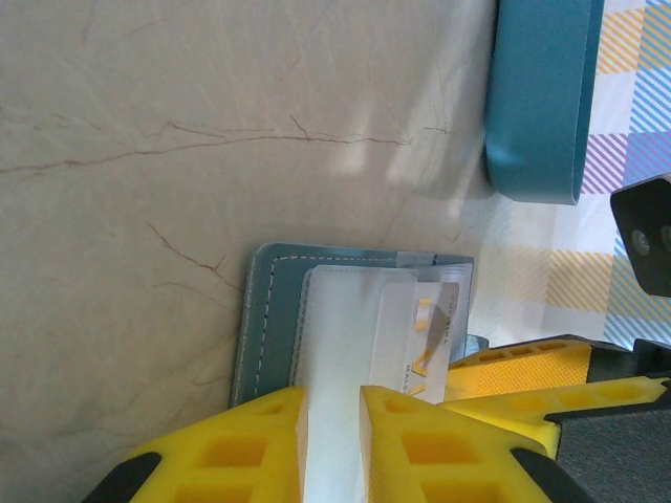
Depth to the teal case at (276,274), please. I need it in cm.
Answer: 8.6 centimeters
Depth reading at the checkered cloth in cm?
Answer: 64.2 centimeters
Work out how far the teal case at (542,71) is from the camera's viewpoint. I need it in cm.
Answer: 19.5 centimeters
